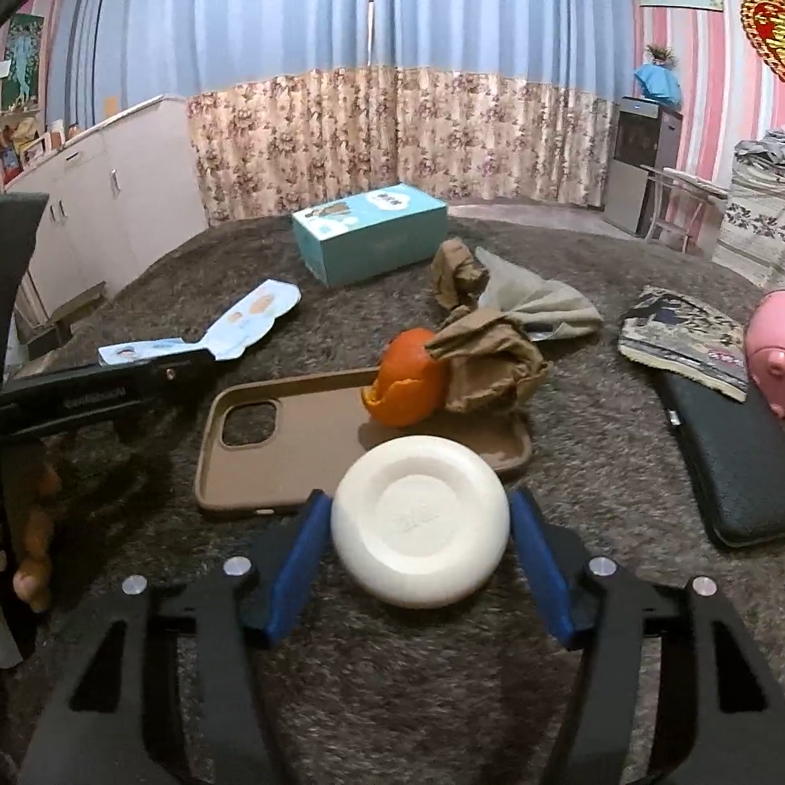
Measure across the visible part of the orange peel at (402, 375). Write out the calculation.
True size ≈ 3.1 cm
Endpoints: (380, 363), (444, 398)
Apparent size = √((444 - 380)² + (398 - 363)²) = 73 px
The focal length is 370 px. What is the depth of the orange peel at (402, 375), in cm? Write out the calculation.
Distance = focal length · true size / apparent size = 370 · 3.1 / 73 = 15.7 cm
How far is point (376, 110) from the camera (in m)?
1.64
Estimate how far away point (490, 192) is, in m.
2.22
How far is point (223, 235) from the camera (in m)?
0.35
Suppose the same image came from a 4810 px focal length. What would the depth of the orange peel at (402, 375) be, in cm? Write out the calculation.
Distance = focal length · true size / apparent size = 4810 · 3.1 / 73 = 204.3 cm
